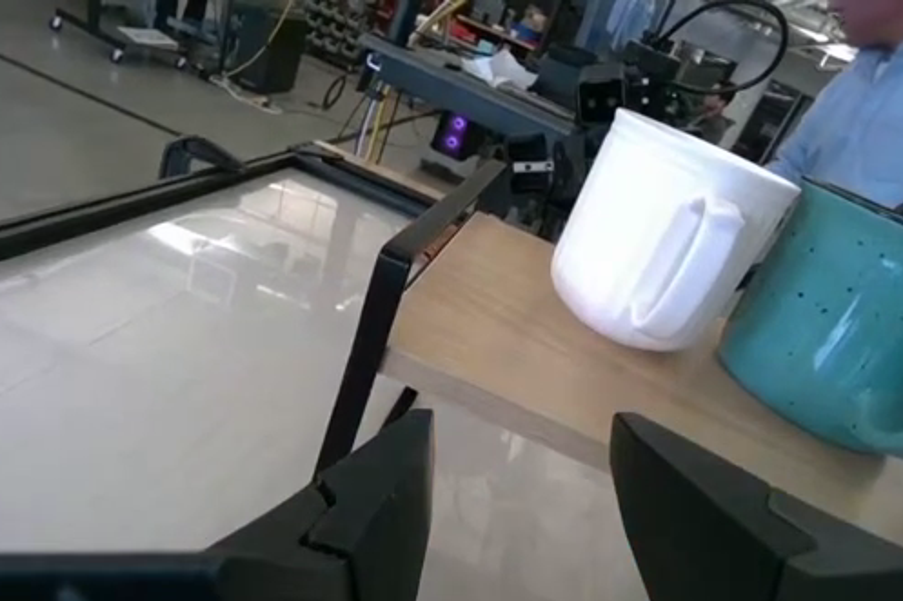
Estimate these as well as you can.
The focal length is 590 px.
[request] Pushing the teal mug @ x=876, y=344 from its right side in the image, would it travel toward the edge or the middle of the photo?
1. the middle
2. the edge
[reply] 1.
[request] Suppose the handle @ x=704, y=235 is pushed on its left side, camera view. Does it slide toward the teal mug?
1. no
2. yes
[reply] 2.
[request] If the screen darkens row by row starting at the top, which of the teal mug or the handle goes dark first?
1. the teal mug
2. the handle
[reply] 2.
